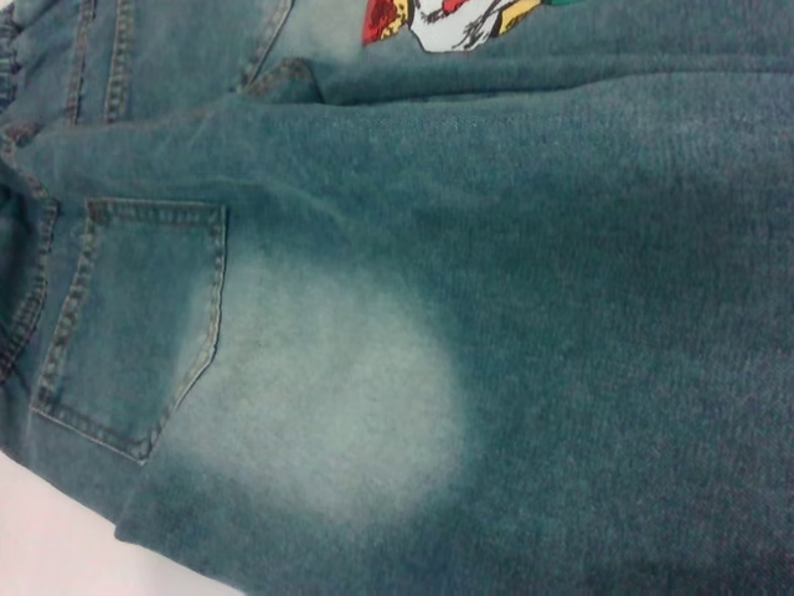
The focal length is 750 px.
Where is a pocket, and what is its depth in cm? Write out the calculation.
Location: (137, 311)
Edges: (104, 445), (171, 203)
Size in the image = √((171 − 104)² + (445 − 203)²) = 251 px
Physical size ≈ 11.3 cm
Distance = focal length × physical size / size in the image = 750 × 11.3 / 251 = 33.8 cm
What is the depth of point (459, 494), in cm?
23.6
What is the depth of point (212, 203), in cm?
31.7
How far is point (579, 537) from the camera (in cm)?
21.2
